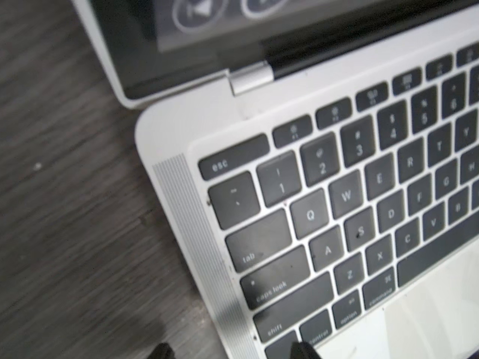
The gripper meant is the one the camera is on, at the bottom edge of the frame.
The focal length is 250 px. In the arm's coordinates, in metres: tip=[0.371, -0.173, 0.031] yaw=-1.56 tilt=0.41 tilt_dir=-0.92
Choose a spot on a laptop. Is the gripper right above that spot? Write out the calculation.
Laptop: pixel (358, 139)
Where the gripper would land: (220, 341)
Offset right in the picture ≈ 0.060 m
Offset up in the picture ≈ 0.075 m
Picture right, in the arm's axes = (cos(yaw), sin(yaw)) = (cos(-1.56), sin(-1.56)) = (0.011, -1.000)
Picture up, in the arm's axes = (-sin(yaw), cos(yaw)) = (1.000, 0.011)
Move = offset right × picture right + offset up × picture up = 0.060 × (0.011, -1.000) + 0.075 × (1.000, 0.011) = (0.076, -0.059) m
New position = tip + move = (0.371, -0.173) + (0.076, -0.059) = (0.447, -0.232) m
Length of the move = √(0.076² + (-0.059)²) = 0.096 m
Lined up (within 0.02 m)? 0.096 ≥ 0.02, so no
